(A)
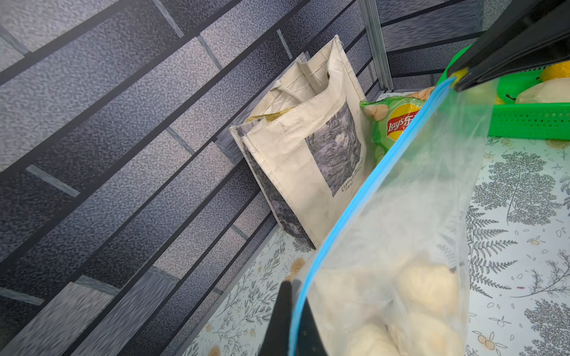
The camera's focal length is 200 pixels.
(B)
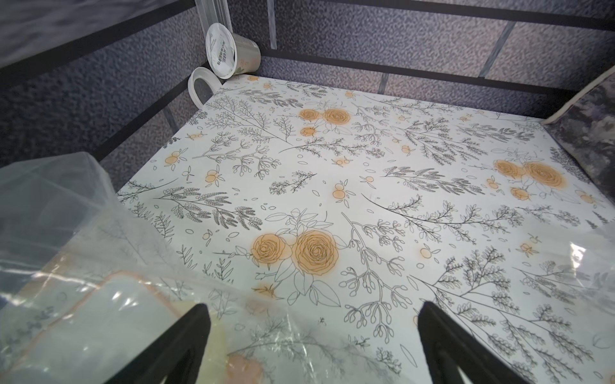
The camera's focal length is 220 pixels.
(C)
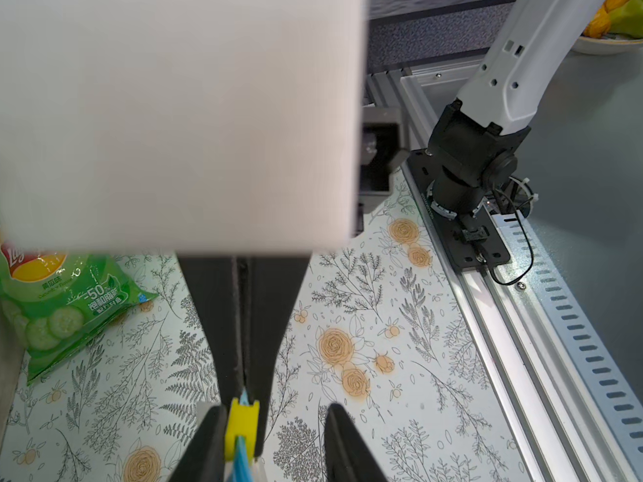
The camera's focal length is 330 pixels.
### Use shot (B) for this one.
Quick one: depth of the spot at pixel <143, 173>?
237 mm

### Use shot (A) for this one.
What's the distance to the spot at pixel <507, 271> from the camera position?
302 mm

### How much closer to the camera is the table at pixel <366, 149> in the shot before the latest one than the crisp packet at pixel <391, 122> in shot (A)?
178 mm

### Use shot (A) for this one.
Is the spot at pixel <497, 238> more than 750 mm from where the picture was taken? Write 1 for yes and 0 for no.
0

